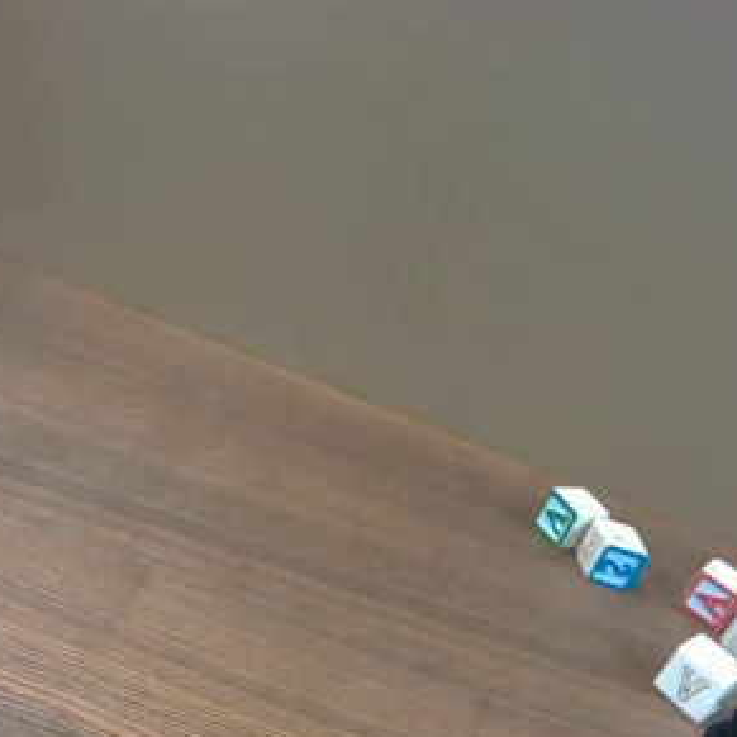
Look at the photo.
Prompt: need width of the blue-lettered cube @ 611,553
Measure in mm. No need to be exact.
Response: 39

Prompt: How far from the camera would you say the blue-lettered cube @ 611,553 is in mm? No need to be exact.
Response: 508

